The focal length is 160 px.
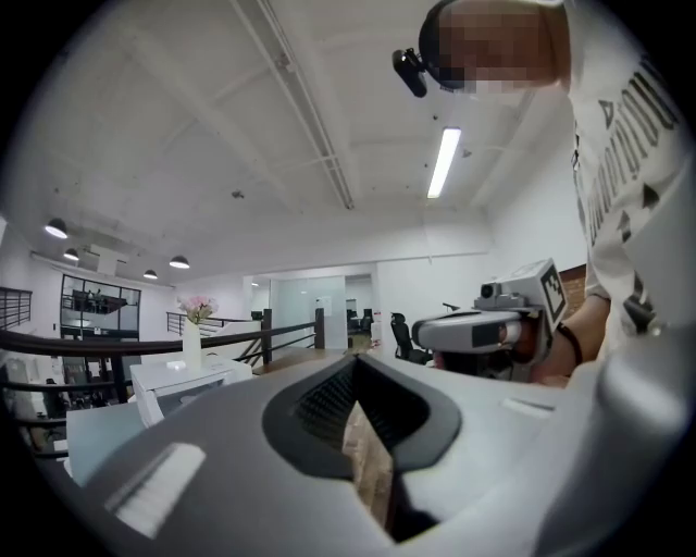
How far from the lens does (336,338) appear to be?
488.9 centimetres

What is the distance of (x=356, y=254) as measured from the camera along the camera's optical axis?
3.311m

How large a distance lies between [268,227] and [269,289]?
213.6 centimetres

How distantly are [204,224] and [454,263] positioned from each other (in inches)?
246.49

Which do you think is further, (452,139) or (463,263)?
(463,263)

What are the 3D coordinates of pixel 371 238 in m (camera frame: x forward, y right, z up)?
(3.303, 0.431, 0.752)

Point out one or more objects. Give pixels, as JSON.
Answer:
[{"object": "microwave", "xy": [173, 383]}]

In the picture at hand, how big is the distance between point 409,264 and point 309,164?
8.588ft

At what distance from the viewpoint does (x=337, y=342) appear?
4.867 m

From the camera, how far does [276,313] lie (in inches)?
201.68

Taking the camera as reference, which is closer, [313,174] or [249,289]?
[313,174]

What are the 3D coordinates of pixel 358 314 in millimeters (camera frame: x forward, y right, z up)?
(5653, 278, -1403)

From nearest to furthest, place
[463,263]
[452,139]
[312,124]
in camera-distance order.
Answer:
1. [452,139]
2. [312,124]
3. [463,263]

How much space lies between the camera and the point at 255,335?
1.484 meters

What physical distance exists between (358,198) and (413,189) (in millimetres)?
1155

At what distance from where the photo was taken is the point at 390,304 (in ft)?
10.064

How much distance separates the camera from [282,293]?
541.8cm

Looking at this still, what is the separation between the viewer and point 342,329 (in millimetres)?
4924
